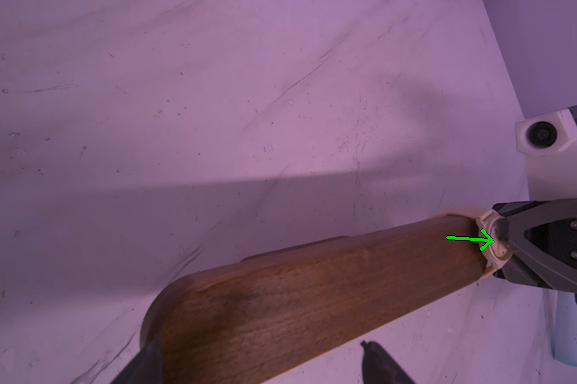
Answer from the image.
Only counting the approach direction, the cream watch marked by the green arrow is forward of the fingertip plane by 109 mm.
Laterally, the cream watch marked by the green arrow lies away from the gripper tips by 164 mm to the right.
